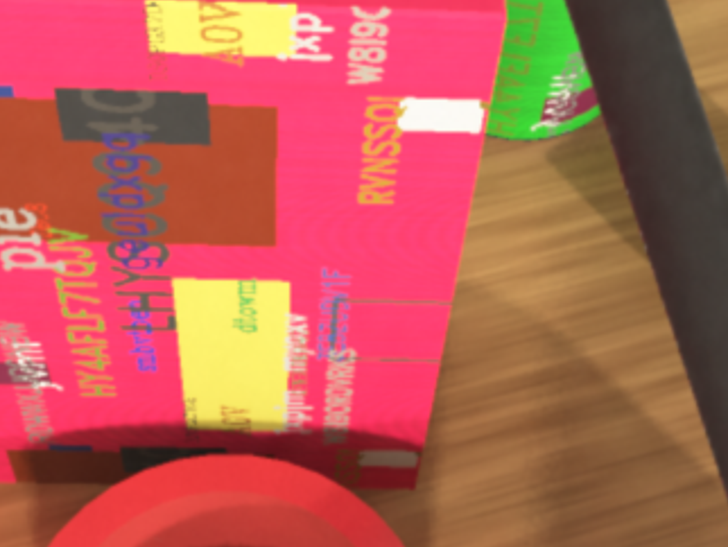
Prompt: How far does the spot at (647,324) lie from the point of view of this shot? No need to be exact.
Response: Somewhere near 503 mm.

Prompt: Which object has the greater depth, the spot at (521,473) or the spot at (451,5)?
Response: The spot at (521,473) sits farther back.

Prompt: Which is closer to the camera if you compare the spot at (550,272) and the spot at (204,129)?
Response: The spot at (204,129) is the nearer one.

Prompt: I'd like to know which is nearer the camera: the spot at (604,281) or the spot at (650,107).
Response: That would be the spot at (650,107).

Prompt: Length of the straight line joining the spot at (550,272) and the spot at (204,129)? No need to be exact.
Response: Somewhere around 201 mm.

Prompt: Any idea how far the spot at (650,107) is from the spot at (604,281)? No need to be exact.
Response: Roughly 116 mm in a straight line.

